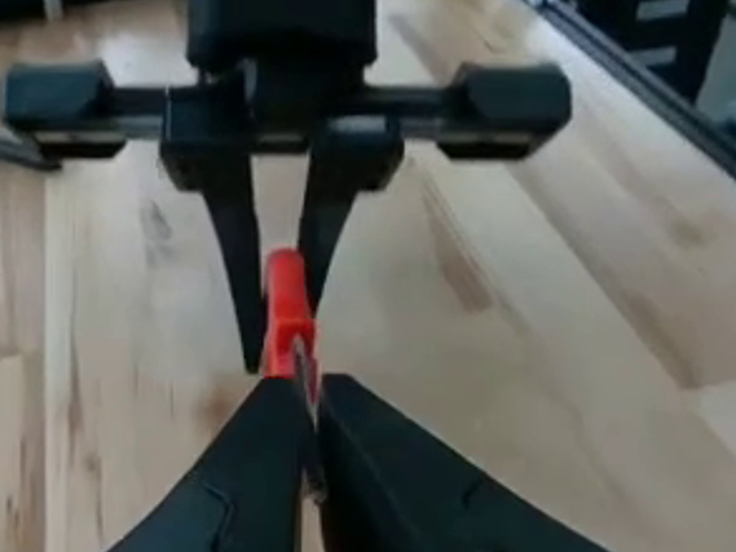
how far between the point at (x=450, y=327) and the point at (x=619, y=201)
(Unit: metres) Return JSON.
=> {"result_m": 0.118}
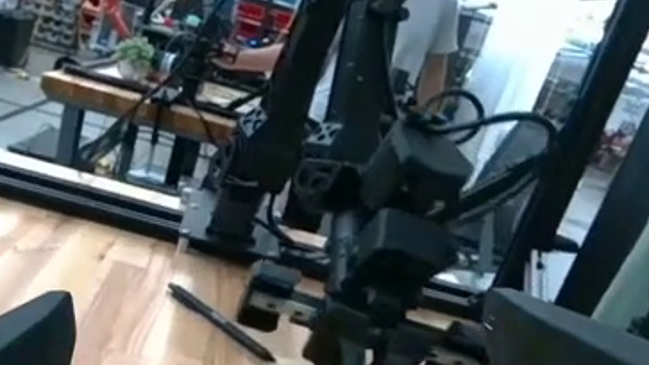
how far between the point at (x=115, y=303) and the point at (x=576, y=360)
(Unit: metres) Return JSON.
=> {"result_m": 0.497}
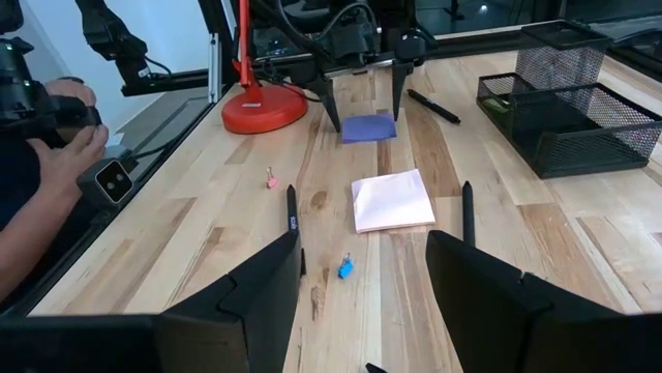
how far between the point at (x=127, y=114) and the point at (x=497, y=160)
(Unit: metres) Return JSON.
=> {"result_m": 3.042}
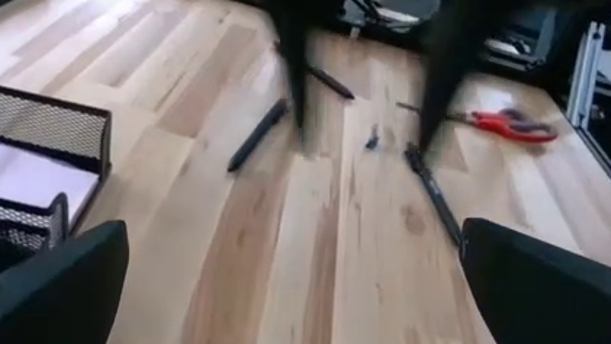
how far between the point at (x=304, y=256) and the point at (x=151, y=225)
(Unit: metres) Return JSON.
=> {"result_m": 0.109}
